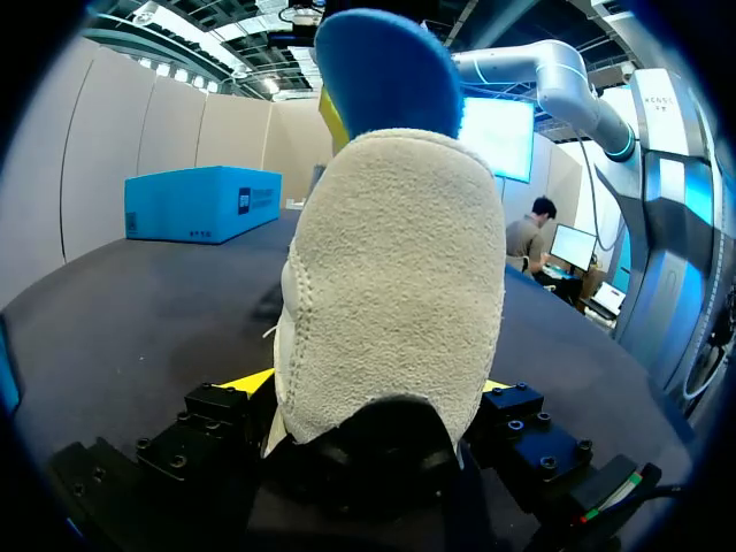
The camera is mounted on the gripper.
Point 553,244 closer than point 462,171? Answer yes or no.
No.
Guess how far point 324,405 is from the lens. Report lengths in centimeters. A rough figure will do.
6 centimeters.
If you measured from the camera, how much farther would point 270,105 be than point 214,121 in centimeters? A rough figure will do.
35 centimeters.
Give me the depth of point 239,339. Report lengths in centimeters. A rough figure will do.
16 centimeters.
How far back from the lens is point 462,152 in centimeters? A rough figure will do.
6 centimeters.
